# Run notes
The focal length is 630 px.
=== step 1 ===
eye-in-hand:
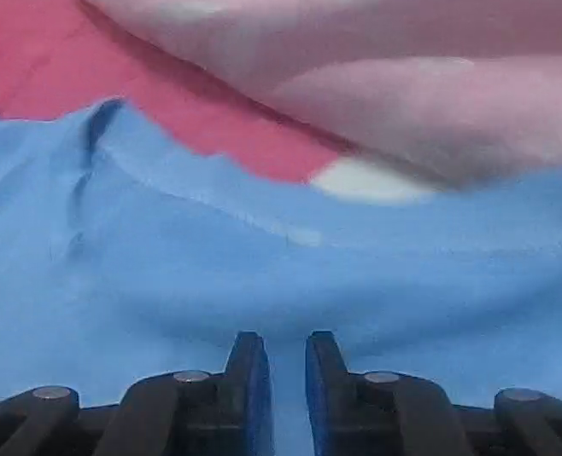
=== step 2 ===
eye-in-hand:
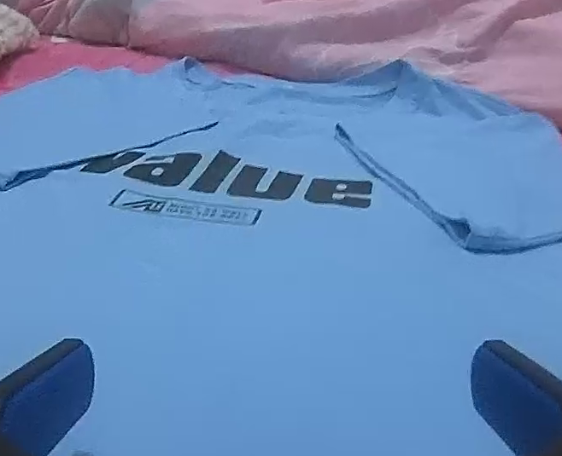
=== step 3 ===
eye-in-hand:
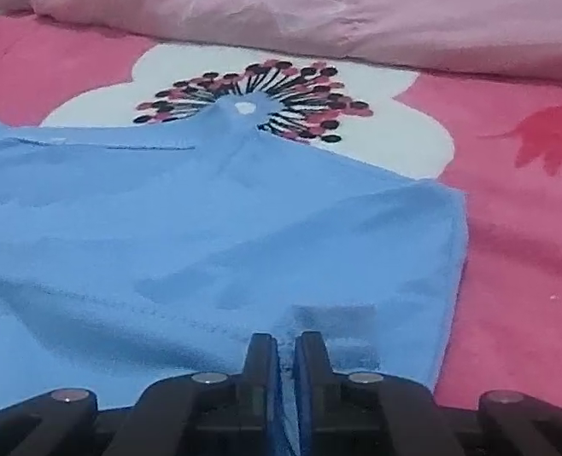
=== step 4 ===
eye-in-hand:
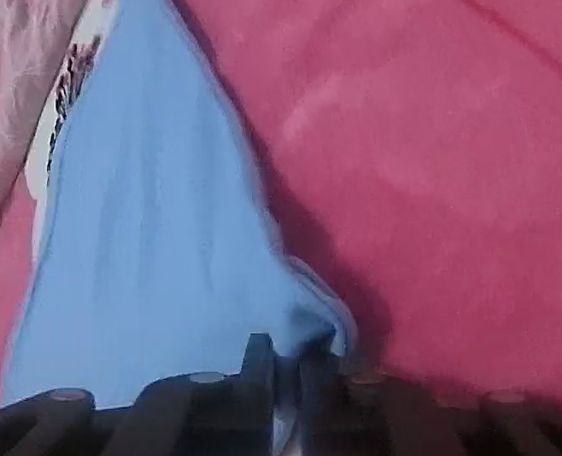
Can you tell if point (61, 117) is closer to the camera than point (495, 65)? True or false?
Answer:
false
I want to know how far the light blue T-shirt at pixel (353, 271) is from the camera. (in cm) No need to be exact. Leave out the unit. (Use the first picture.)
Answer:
16
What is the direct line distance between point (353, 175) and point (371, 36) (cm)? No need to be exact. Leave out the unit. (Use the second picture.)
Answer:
22
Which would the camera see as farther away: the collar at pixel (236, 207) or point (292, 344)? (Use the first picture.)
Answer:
collar at pixel (236, 207)
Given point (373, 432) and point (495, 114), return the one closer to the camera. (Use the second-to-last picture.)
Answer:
point (373, 432)
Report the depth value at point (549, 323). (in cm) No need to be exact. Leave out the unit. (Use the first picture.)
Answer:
14
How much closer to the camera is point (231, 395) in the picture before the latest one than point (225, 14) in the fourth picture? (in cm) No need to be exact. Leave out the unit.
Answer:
14
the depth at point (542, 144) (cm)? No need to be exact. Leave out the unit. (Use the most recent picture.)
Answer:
12
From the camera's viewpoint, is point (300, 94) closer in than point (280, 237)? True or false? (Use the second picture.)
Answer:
false
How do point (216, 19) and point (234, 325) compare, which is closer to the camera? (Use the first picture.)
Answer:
point (234, 325)
